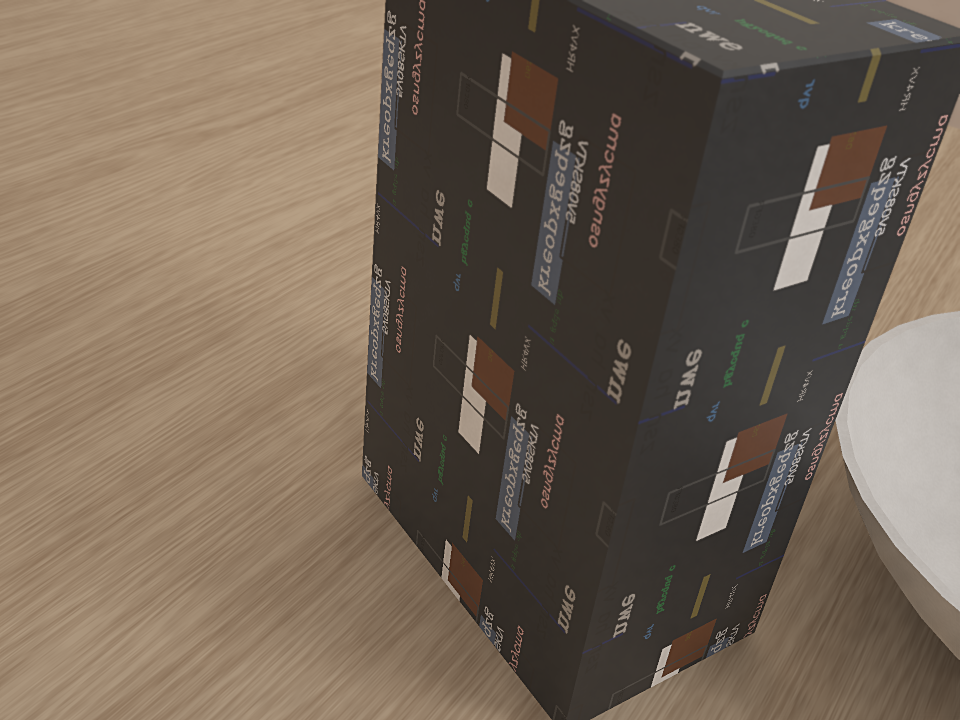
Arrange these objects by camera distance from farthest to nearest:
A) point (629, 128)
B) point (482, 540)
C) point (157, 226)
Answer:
point (157, 226) > point (482, 540) > point (629, 128)

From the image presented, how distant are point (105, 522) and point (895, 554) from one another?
0.197m

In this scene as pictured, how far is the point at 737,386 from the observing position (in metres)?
0.196

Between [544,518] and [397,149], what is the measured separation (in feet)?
0.290

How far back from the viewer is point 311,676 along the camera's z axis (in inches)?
9.54

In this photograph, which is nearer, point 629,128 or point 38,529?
point 629,128

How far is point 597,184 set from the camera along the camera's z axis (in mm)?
177

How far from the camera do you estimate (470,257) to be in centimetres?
21.9

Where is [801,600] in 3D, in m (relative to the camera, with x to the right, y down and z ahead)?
(0.086, 0.064, 0.278)

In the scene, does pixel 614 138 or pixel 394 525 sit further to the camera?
pixel 394 525

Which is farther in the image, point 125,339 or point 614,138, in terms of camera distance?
point 125,339

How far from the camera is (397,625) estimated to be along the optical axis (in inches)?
10.13

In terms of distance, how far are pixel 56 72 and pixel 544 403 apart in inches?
16.44

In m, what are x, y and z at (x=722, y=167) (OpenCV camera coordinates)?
(0.037, -0.029, 0.159)

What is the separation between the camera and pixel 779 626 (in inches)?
10.63

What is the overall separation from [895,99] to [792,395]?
6.2 cm

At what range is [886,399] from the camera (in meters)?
0.302

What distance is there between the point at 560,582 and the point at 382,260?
89 millimetres

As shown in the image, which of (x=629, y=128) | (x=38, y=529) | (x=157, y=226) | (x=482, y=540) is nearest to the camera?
(x=629, y=128)

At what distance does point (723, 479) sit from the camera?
21.3cm

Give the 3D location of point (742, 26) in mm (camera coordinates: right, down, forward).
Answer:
(42, -54, 168)

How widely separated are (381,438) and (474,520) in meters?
0.046

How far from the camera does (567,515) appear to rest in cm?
21.1
